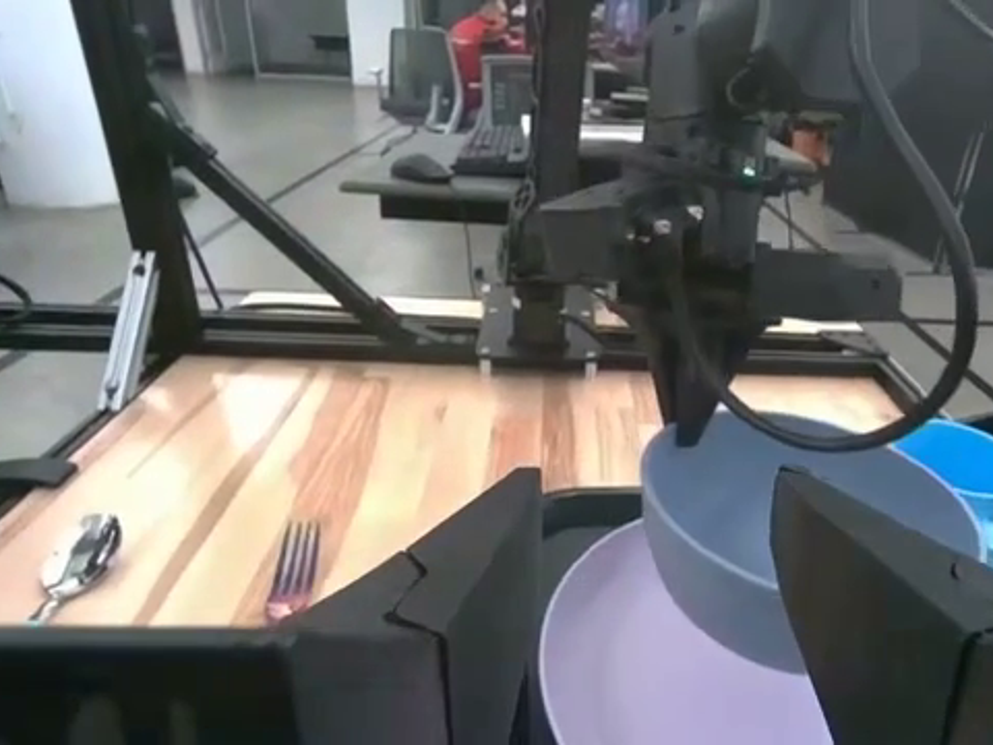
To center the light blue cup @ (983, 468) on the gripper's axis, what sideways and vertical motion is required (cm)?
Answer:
24.8 centimeters right; 15.6 centimeters down
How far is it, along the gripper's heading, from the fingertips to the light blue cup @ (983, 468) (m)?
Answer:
about 0.297 meters
